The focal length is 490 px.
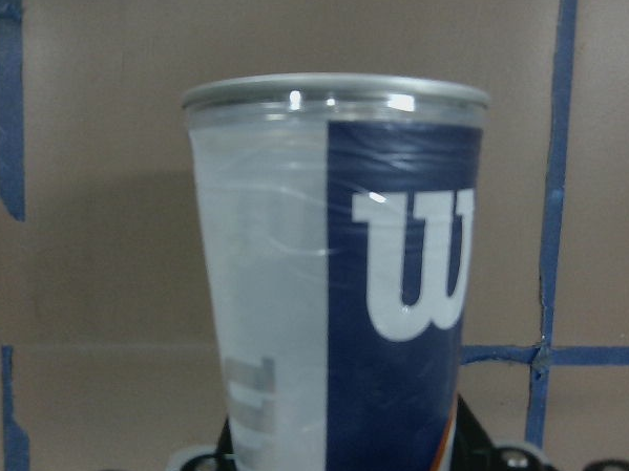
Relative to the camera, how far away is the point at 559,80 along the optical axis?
224 millimetres

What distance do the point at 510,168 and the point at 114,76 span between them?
0.579 feet

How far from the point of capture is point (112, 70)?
0.193m

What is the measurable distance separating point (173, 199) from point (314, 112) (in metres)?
0.130

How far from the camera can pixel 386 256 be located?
0.094 metres

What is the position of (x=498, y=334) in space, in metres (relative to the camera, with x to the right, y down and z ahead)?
(0.088, 0.047, 0.232)

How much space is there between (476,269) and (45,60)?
20.3 cm

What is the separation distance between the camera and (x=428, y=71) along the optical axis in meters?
0.214

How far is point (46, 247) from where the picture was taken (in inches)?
7.70

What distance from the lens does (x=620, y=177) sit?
0.234m

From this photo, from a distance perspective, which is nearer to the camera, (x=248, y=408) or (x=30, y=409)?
(x=248, y=408)

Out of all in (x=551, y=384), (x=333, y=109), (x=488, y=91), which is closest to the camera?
(x=333, y=109)

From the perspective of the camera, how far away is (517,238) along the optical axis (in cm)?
22.9

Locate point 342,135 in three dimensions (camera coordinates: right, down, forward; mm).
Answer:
(5, -18, 86)

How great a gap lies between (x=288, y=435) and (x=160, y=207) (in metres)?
0.128

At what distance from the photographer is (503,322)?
232 mm

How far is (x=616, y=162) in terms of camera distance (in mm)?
233

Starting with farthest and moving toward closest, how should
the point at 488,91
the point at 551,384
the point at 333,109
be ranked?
1. the point at 551,384
2. the point at 488,91
3. the point at 333,109

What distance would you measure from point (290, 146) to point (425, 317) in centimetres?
4.5

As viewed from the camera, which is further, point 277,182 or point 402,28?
point 402,28

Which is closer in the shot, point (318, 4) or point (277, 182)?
point (277, 182)

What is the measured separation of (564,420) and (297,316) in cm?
21.0

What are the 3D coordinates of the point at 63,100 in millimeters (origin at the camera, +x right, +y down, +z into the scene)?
(-99, -54, 191)
